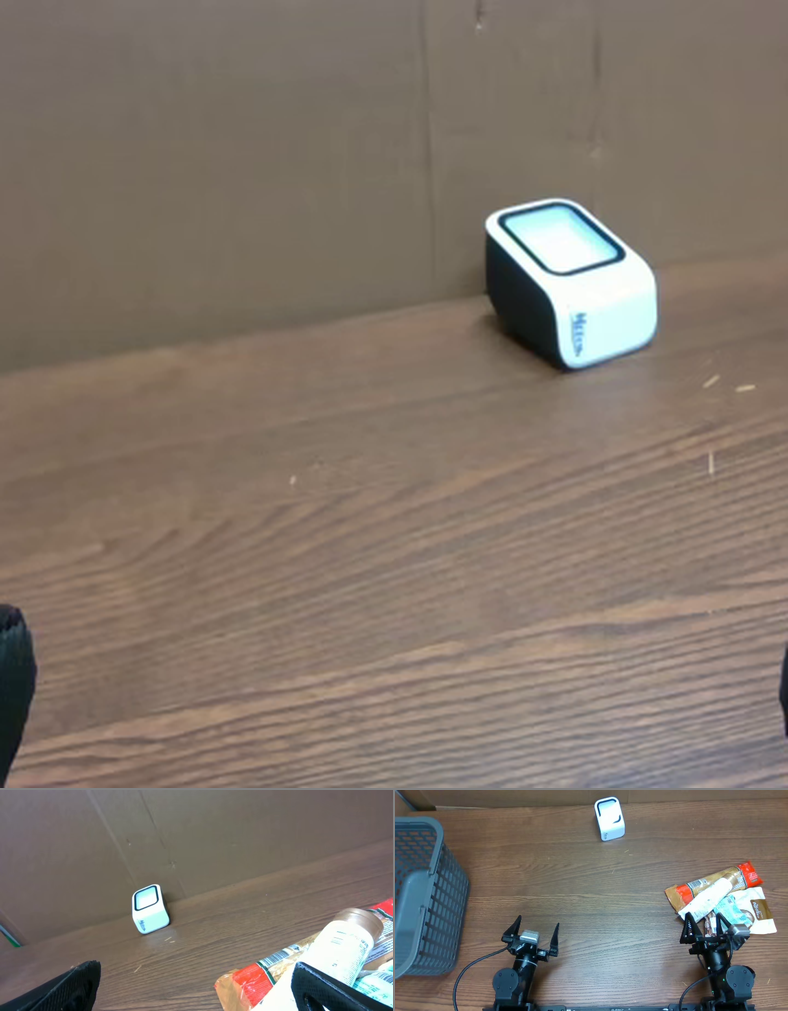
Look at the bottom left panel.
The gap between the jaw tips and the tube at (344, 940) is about 21.2cm.
